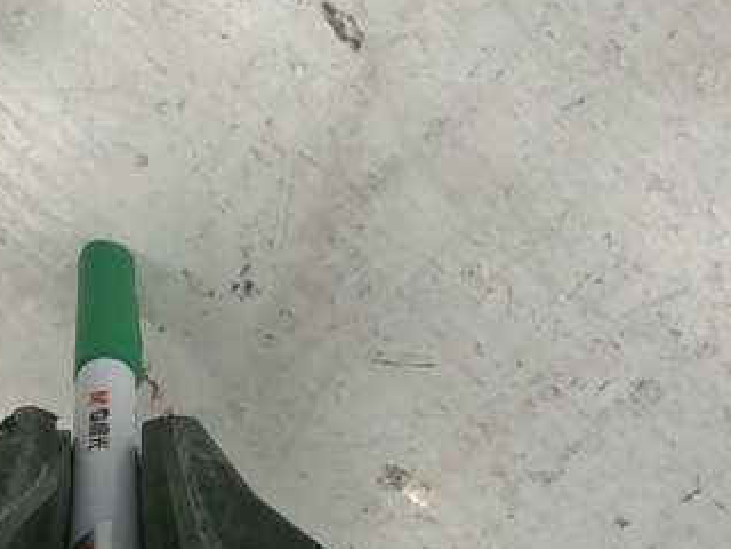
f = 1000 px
### how far away is point (581,449) from the camera in this shot
[A] 5.6 in [B] 9.0 in [C] 14.5 in
B

### Looking at this photo, what's the depth of the green marker located at (106,328)?
[A] 3.7 in [B] 12.0 in [C] 21.6 in [D] 6.6 in
D

### In this photo, does point (563,158) lie less than 10 in from the point the shot was taken from?
[A] Yes [B] No
A

### Tell me the distance between the camera and point (241,261).
[A] 19.5 in [B] 8.0 in [C] 5.1 in [D] 12.5 in
B

### How far does the camera sit from point (346,396)?
[A] 8.5 in [B] 5.9 in
A

### What's the 3D distance point (426,442) to the green marker located at (106,328)?
[A] 3.2 in [B] 1.5 in
A

